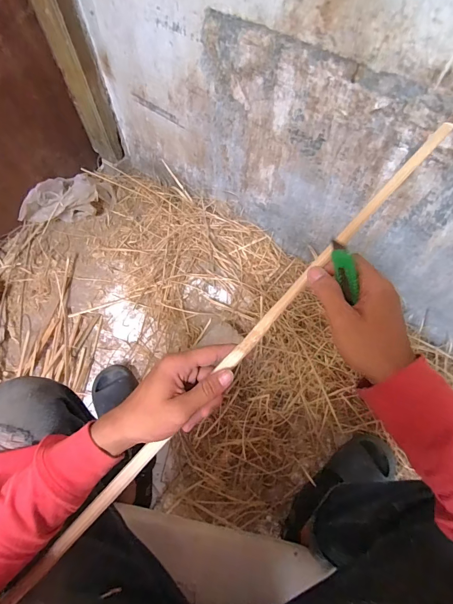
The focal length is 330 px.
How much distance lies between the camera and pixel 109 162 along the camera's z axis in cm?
116.5

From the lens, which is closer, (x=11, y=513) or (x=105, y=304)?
(x=11, y=513)

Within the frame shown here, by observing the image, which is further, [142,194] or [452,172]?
[142,194]

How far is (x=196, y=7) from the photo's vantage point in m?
0.629

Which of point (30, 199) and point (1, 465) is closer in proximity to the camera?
point (1, 465)

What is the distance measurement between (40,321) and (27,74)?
66.5cm

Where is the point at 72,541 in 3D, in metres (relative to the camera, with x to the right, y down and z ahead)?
(-0.166, 0.259, 0.338)

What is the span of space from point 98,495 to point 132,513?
0.244m

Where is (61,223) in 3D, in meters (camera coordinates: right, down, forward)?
(-0.557, -0.263, 1.101)

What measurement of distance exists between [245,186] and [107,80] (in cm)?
49.9

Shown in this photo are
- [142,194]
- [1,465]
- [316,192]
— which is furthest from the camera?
[142,194]

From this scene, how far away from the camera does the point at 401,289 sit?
81.2 cm

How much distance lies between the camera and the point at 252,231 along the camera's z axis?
101.6 cm

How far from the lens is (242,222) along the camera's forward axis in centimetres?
102.3

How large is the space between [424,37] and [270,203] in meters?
0.465

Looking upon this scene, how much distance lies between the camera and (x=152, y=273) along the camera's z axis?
1013mm

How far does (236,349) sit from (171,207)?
2.690ft

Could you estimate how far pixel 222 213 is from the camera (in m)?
1.029

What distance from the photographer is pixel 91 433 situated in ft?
1.038

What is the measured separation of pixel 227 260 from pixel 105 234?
420mm

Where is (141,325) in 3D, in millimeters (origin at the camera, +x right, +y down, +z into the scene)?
(-251, 71, 955)

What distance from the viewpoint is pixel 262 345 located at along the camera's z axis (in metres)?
0.903

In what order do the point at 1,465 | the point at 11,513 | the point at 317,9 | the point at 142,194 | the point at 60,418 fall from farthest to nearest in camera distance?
the point at 142,194
the point at 317,9
the point at 60,418
the point at 1,465
the point at 11,513
